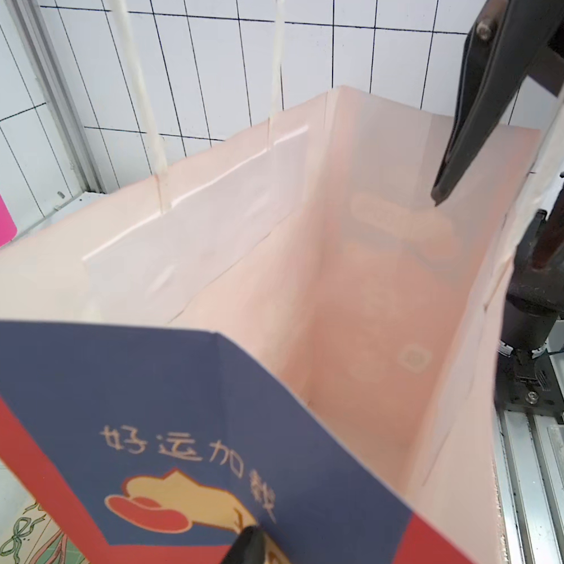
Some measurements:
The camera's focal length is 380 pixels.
<question>Is the paper bag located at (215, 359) less than 2.4 cm away from the gripper tips or not? Write 1 for yes and 0 for no.</question>
<answer>0</answer>
